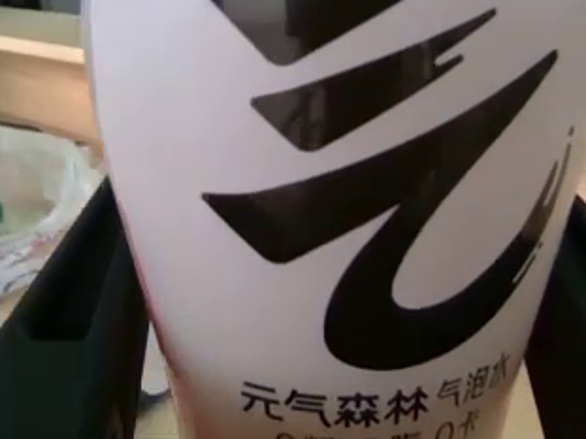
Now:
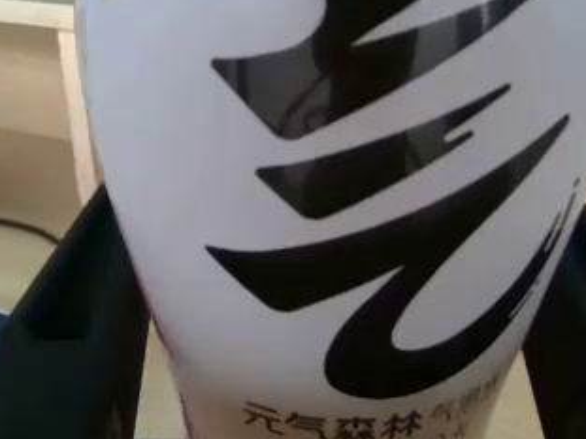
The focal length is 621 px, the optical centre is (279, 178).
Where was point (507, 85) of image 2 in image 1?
moved
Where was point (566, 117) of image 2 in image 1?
on the gripper
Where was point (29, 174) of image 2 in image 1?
hidden
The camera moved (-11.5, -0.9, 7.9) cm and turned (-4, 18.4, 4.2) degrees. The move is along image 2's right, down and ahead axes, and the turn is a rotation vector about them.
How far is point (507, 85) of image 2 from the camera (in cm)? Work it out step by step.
In image 1: it moved, so can't triangulate
Depth by eye ≈ 6.4 cm
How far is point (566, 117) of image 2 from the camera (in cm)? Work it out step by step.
In image 1: it moves with the camera, so can't triangulate
Depth by eye ≈ 6.9 cm
